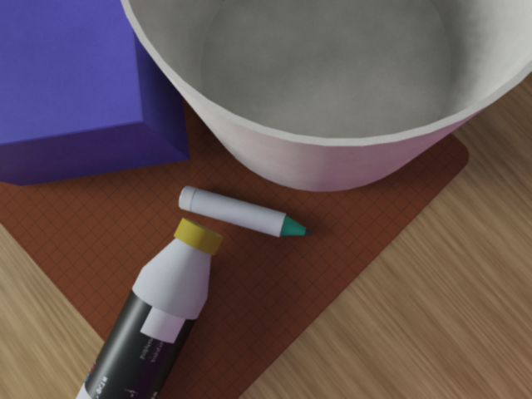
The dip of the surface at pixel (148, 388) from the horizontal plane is 51 deg.
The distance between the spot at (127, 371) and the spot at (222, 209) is 11.5 centimetres.
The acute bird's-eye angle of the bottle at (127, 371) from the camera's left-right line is 64 deg.
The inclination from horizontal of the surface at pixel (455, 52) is 89 deg.
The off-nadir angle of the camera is 8 deg.
